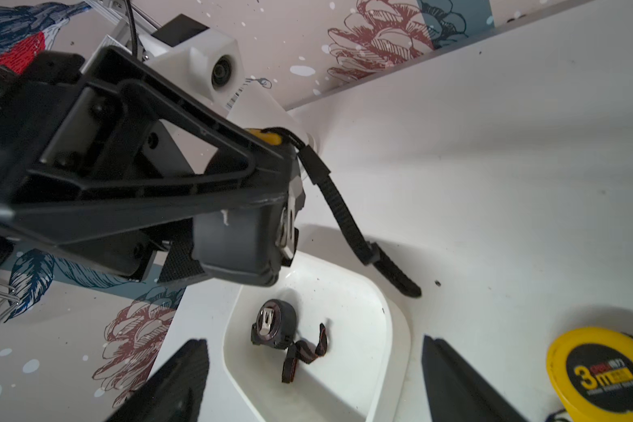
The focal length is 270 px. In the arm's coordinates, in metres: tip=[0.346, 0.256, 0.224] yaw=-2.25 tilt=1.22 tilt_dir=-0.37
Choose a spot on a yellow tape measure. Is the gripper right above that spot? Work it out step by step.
Yellow tape measure: at (623, 397)
Where the gripper would land: (478, 392)
Error right in the image ≈ 0.084 m
Error up in the image ≈ -0.007 m
Image right, in the arm's axes = (cos(yaw), sin(yaw)) = (cos(-2.25), sin(-2.25)) = (-0.628, -0.778)
Image up, in the arm's axes = (-sin(yaw), cos(yaw)) = (0.778, -0.628)
Move = error right × image right + error up × image up = 0.084 × (-0.628, -0.778) + (-0.007) × (0.778, -0.628) = (-0.058, -0.061) m
Goal = tip + move = (0.346, 0.256) + (-0.058, -0.061) = (0.288, 0.195) m
Length of the move = √((-0.058)² + (-0.061)²) = 0.084 m
Lined up (within 0.02 m)? 0.084 ≥ 0.02, so no
